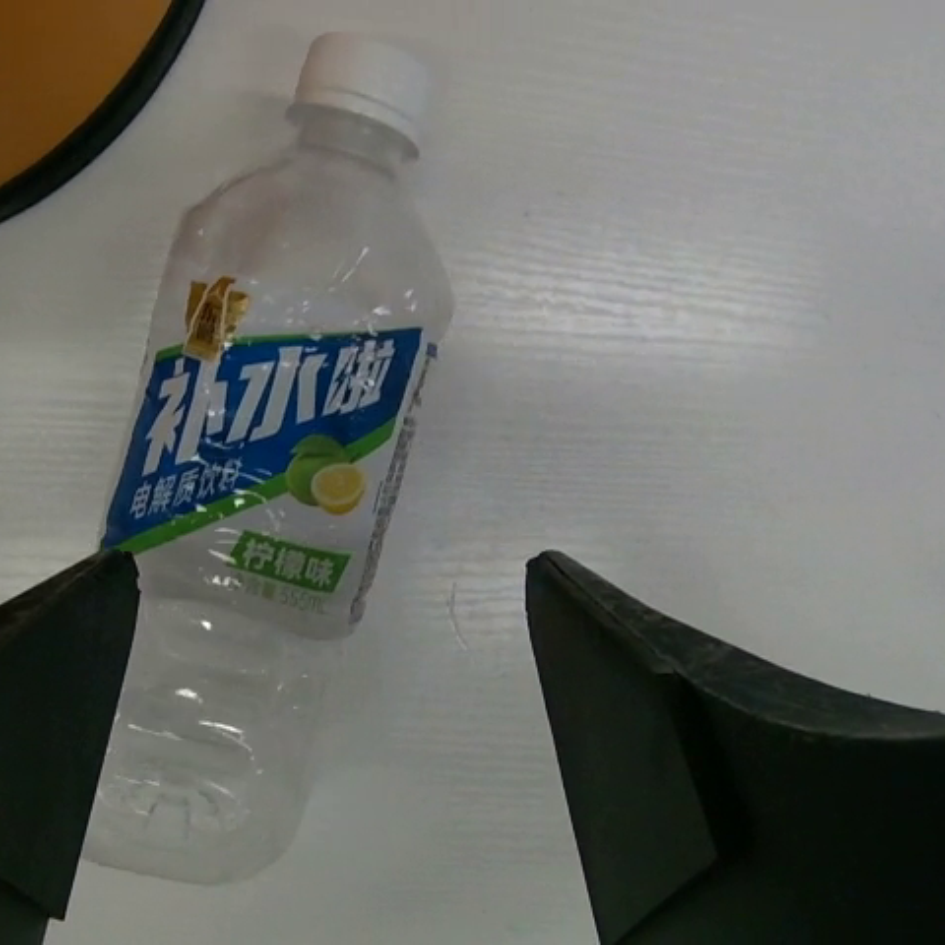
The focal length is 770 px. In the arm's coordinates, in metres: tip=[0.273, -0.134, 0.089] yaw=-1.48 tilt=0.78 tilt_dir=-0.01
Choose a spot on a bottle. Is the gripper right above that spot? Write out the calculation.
Bottle: at (306, 300)
Spot straight below the gripper: (327, 550)
Gap right in the picture: about -0.004 m
Gap up in the picture: about 0.053 m
Picture right, in the arm's axes = (cos(yaw), sin(yaw)) = (cos(-1.48), sin(-1.48)) = (0.091, -0.996)
Picture up, in the arm's axes = (-sin(yaw), cos(yaw)) = (0.996, 0.091)
Move = gap right * picture right + gap up * picture up = -0.004 * (0.091, -0.996) + 0.053 * (0.996, 0.091) = (0.052, 0.009) m
Target = tip + move = (0.273, -0.134) + (0.052, 0.009) = (0.325, -0.125) m
Length of the move = sqrt(0.052^2 + 0.009^2) = 0.053 m
Lined up (within 0.02 m)? 0.053 >= 0.02, so no
